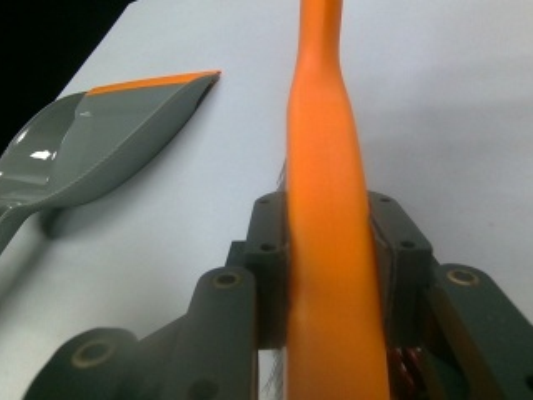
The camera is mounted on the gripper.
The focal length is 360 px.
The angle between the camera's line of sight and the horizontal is 46 degrees.
